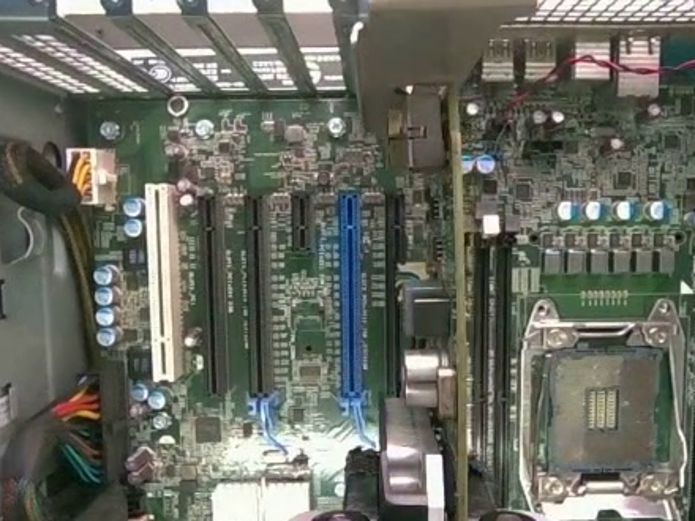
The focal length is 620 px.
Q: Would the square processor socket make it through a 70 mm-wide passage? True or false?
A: true
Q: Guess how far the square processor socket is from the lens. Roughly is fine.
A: about 286 mm
